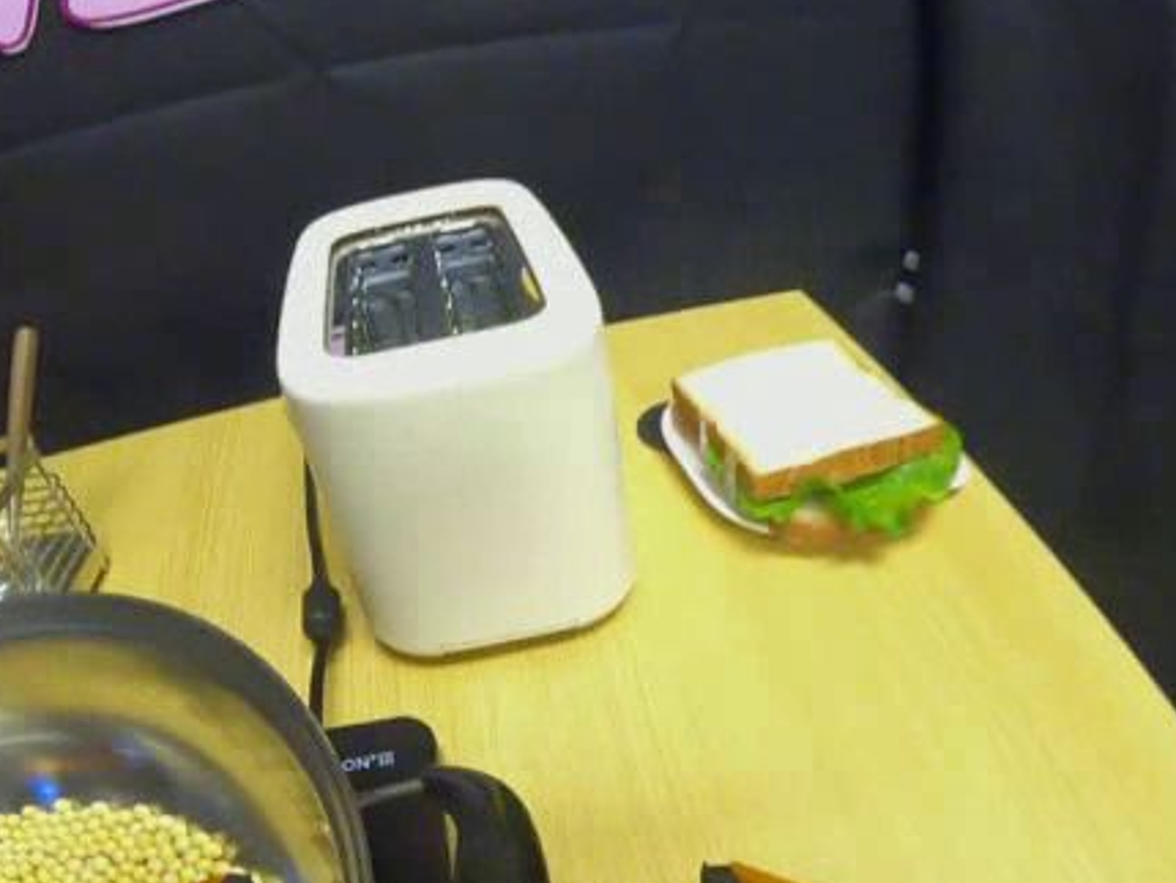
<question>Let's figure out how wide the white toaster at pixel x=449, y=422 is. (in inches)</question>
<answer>4.4 inches, roughly.</answer>
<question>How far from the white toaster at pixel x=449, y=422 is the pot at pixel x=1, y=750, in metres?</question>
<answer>The distance is about 0.206 metres.</answer>
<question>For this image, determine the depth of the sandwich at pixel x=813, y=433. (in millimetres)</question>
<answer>The depth is 374 millimetres.</answer>
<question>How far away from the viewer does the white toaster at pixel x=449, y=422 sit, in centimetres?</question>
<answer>29.8 centimetres or so.</answer>
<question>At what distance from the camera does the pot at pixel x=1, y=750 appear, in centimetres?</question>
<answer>It's about 26.6 centimetres away.</answer>
